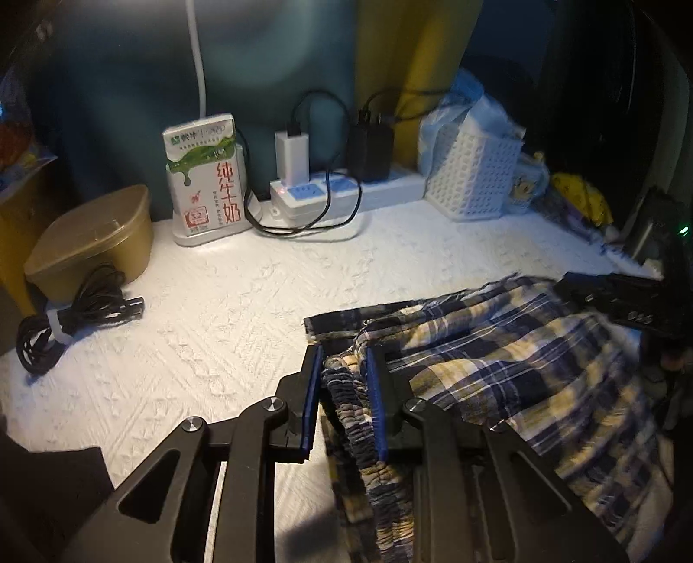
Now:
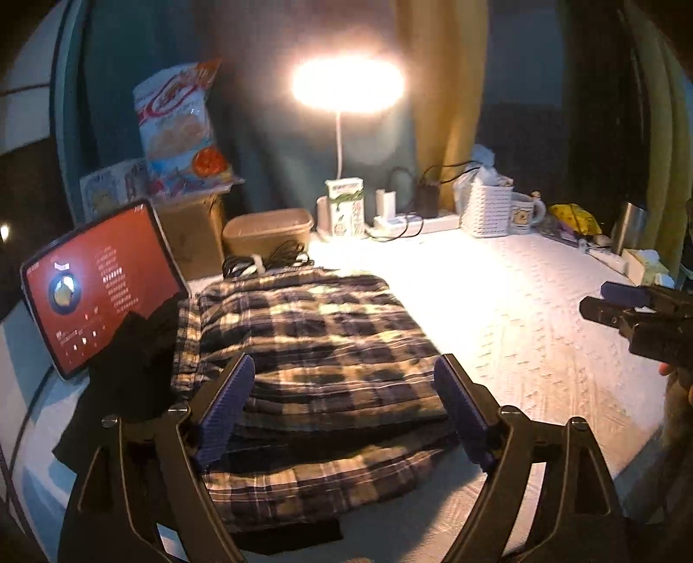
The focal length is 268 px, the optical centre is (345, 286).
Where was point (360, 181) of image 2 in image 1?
[228, 119]
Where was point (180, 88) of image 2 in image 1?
out of view
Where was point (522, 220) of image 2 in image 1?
[524, 194]
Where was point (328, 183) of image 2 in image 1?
[165, 132]
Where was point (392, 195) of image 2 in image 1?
[302, 141]
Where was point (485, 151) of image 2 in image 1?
[472, 82]
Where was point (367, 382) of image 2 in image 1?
out of view
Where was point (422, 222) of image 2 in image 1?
[359, 190]
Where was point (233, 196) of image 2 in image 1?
[56, 183]
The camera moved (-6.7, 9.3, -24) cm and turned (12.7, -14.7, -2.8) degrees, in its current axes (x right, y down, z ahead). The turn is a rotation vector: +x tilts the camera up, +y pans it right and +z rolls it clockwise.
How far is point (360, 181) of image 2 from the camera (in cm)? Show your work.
Same point in image 1: (228, 119)
Lens distortion: too large to triangulate
Depth by eye ≈ 46.2 cm
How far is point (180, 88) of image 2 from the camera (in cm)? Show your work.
Same point in image 1: out of view, so can't triangulate
Depth by eye ≈ 33.1 cm
